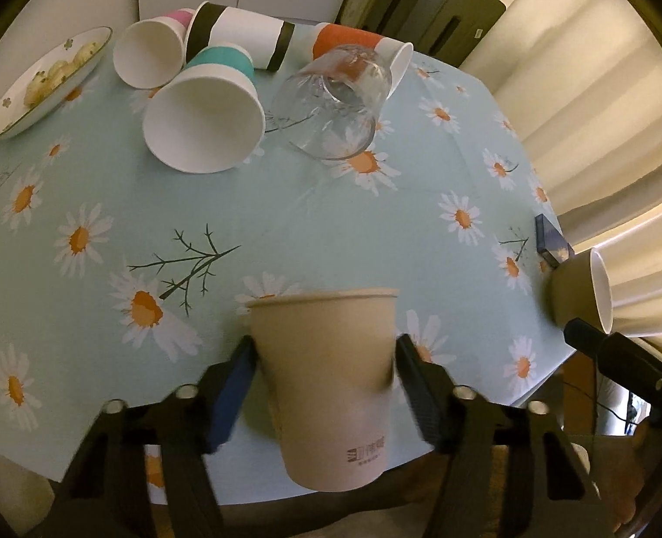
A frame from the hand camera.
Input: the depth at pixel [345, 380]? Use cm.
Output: about 9.2 centimetres
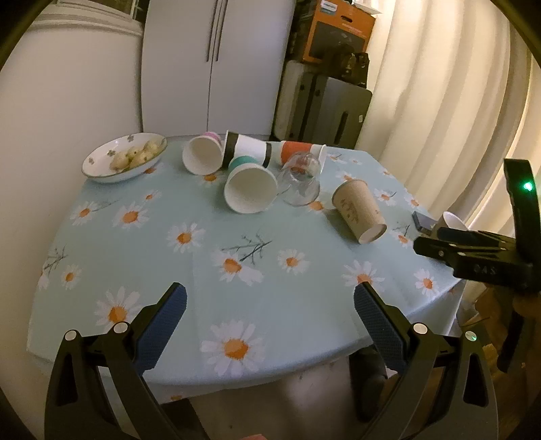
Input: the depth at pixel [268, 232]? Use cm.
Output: about 28.9 centimetres
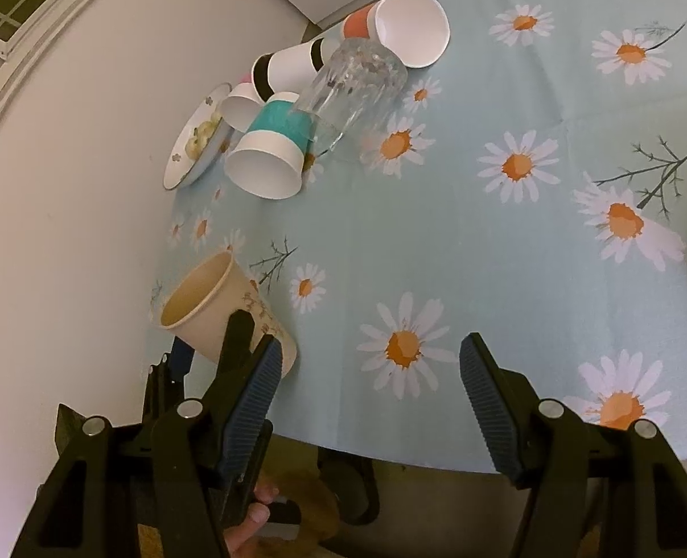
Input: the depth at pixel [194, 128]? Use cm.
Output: about 57.3 centimetres
